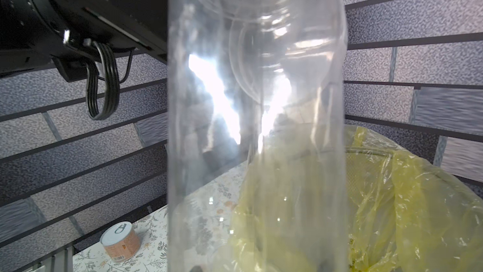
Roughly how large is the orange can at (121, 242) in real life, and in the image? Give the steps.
Actual size: about 9.5 cm
Edge pixels: (112, 226), (130, 257)
Size in pixels = sqrt((130 - 112)^2 + (257 - 226)^2) = 36 px
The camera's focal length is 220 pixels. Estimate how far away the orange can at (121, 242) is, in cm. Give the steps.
Depth = focal length * actual size / size in pixels = 220 * 9.5 / 36 = 58.1 cm
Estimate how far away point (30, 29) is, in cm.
14.3
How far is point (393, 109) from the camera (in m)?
0.548
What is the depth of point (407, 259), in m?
0.280
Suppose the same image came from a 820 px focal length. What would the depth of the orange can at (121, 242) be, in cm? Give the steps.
Depth = focal length * actual size / size in pixels = 820 * 9.5 / 36 = 216.4 cm
